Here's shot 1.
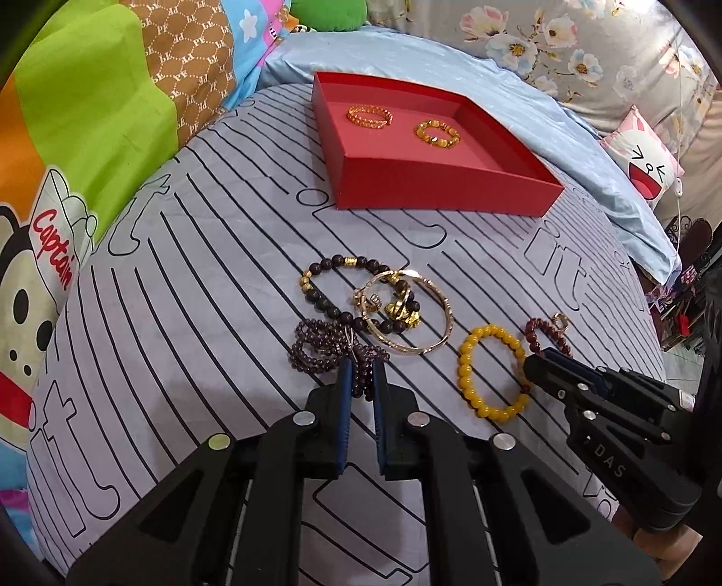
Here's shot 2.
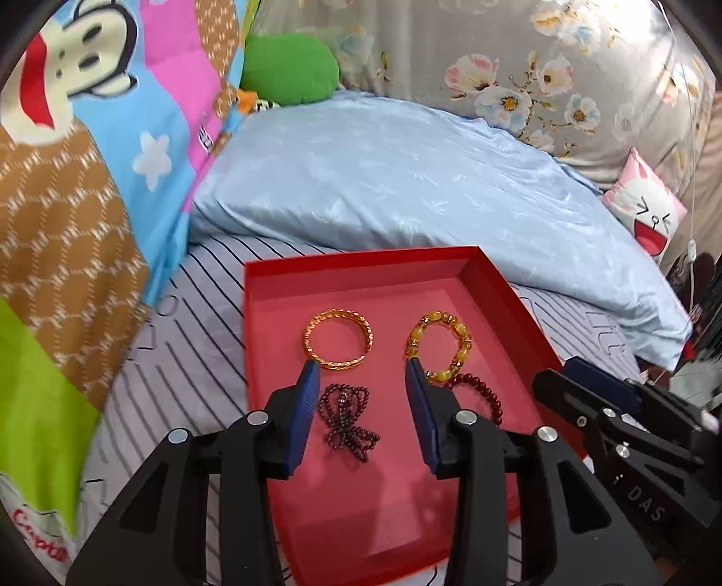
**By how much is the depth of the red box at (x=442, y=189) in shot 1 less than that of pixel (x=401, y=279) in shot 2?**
0.08 m.

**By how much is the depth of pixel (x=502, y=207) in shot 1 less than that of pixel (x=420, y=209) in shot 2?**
0.10 m.

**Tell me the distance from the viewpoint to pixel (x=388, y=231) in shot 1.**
Around 0.20 m.

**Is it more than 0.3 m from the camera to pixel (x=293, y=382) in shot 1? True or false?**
False.

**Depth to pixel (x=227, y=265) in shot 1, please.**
Around 0.16 m.

